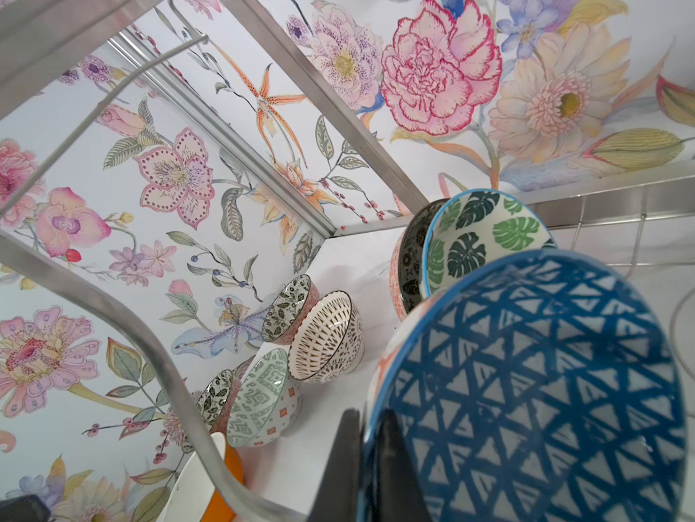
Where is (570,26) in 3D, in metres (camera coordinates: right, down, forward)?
(0.186, -0.183, 0.244)

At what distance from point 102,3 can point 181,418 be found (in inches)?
8.05

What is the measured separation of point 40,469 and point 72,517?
0.300ft

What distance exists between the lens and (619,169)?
304 millimetres

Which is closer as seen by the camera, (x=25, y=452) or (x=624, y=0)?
(x=624, y=0)

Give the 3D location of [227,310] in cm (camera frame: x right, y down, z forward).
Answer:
(-24.7, 9.4, 67.9)

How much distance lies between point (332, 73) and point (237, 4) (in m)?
0.218

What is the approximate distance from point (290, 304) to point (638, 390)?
0.515m

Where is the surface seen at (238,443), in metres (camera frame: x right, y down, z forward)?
(-0.132, 0.209, 0.406)

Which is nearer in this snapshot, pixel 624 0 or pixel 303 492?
pixel 624 0

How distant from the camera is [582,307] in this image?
4.20 inches

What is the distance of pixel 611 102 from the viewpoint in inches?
10.50

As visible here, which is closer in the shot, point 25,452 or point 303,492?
point 303,492

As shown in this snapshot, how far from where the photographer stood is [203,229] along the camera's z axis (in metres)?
0.652

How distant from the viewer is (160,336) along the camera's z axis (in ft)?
2.027

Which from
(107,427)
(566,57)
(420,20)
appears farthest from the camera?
(107,427)

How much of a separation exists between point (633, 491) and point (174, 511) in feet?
1.662

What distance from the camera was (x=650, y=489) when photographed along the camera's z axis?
100 millimetres

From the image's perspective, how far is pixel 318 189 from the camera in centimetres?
67.3

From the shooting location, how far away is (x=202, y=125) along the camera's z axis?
636mm

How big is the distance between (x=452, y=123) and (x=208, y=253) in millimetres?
518

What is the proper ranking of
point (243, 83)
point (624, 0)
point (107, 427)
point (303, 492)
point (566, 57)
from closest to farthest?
point (624, 0) → point (566, 57) → point (303, 492) → point (243, 83) → point (107, 427)

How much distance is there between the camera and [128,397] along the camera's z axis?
0.593 metres
